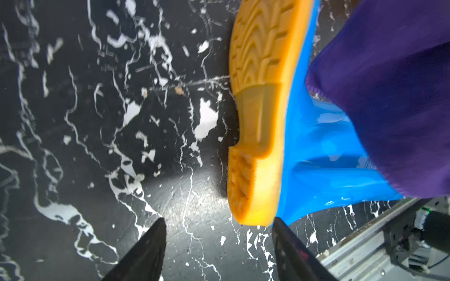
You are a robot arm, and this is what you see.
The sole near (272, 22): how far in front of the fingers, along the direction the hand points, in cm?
8.2cm forward.

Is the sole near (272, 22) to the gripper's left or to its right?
For the sole near (272, 22), it's right.

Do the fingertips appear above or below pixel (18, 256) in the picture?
The fingertips appear above pixel (18, 256) in the picture.

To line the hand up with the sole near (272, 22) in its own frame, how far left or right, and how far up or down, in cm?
It's 4.0cm right and 10.7cm up.

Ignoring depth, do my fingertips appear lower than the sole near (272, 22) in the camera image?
Yes.

